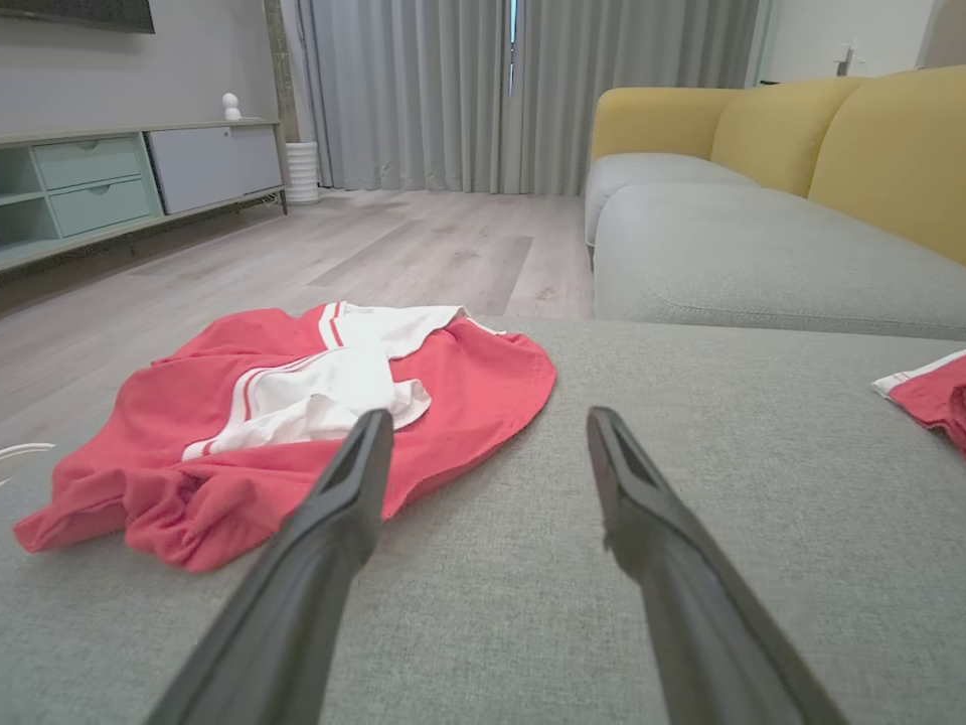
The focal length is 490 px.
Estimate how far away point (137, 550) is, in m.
0.20
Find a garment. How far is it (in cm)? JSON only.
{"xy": [202, 461], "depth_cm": 23.5}
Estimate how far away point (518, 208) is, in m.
3.02
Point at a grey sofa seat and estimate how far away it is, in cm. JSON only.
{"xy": [716, 255], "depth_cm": 72.5}
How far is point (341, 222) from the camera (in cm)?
264.8
